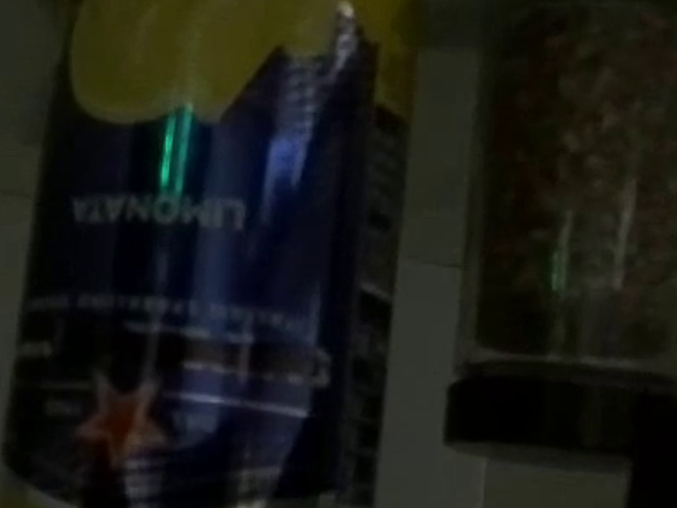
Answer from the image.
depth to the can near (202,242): 0.17 m
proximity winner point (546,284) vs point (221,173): point (221,173)
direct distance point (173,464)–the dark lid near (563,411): 0.10 m
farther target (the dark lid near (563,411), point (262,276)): the dark lid near (563,411)
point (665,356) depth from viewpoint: 0.25 m
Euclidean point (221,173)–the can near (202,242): 0.01 m
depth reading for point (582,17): 0.25 m
